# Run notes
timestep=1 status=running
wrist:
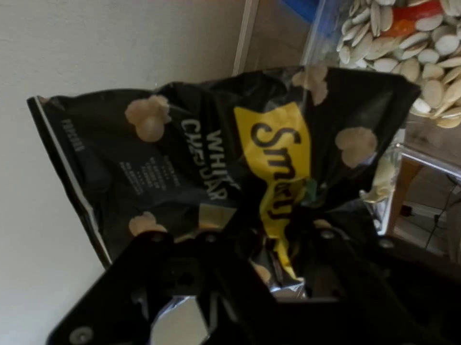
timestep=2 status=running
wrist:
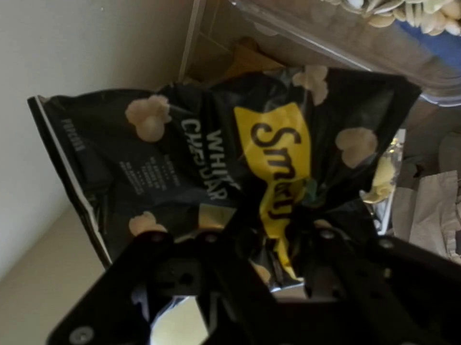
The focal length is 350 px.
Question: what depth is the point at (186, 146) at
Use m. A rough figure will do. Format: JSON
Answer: {"answer_m": 0.13}

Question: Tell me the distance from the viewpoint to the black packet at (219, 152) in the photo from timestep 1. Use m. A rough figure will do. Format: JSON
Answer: {"answer_m": 0.13}

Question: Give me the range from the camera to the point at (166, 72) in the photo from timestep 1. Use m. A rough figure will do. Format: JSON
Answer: {"answer_m": 0.92}

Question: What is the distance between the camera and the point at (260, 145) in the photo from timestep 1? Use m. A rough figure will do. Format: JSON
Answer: {"answer_m": 0.13}

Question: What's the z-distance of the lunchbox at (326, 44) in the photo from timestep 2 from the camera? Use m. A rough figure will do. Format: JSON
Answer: {"answer_m": 0.27}

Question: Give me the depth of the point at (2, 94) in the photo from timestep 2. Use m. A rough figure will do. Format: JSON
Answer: {"answer_m": 0.68}

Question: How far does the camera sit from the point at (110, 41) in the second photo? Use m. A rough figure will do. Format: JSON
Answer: {"answer_m": 0.93}

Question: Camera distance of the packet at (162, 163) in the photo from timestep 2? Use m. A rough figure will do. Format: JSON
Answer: {"answer_m": 0.13}

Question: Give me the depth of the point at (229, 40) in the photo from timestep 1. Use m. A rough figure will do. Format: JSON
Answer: {"answer_m": 1.19}

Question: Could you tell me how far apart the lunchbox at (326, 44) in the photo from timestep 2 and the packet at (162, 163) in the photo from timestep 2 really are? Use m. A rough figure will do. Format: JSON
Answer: {"answer_m": 0.19}

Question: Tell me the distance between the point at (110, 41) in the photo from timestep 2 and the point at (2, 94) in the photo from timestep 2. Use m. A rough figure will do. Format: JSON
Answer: {"answer_m": 0.34}

